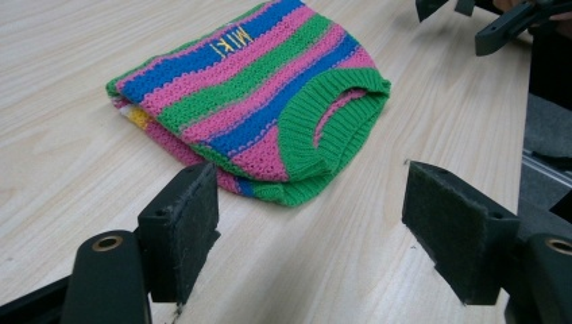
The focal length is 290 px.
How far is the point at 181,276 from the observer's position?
0.231ft

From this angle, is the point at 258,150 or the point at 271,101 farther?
the point at 271,101

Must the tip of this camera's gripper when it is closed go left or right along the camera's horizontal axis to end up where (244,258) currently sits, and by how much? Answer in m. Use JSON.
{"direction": "left", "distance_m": 0.030}

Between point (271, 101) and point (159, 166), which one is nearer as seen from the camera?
point (159, 166)

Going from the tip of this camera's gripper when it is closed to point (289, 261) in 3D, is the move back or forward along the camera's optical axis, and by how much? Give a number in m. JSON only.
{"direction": "forward", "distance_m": 0.031}

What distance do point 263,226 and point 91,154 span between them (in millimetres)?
104

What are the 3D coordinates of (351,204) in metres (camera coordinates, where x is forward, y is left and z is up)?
(0.168, -0.037, -0.024)

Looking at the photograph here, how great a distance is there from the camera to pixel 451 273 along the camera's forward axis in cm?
7.8

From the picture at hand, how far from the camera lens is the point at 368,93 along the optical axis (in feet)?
0.705

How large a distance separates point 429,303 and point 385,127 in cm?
11.6

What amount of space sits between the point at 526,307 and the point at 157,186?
15.4cm

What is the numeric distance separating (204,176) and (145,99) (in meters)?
0.093

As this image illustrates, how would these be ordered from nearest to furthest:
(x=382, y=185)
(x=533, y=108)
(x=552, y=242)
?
(x=552, y=242) < (x=382, y=185) < (x=533, y=108)

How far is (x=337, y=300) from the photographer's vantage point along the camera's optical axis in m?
0.137

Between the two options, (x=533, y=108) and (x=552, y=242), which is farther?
(x=533, y=108)

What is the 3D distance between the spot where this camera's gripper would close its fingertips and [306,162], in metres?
0.049

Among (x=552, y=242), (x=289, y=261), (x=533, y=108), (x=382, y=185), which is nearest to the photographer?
(x=552, y=242)

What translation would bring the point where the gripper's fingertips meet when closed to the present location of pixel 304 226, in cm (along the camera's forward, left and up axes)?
(4.3, 0.0, -2.7)

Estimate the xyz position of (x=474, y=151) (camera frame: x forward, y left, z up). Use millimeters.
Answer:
(210, -135, 7)

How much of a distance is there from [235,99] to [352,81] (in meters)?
0.083

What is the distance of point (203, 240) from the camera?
8.6cm

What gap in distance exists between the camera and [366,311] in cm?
13.6

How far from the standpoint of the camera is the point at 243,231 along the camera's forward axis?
0.150 m

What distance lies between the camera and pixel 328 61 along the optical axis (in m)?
0.217

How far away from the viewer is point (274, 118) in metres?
0.176

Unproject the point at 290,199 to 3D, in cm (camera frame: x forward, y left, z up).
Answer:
(15.8, -0.2, -2.0)

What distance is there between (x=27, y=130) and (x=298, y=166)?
0.155 meters
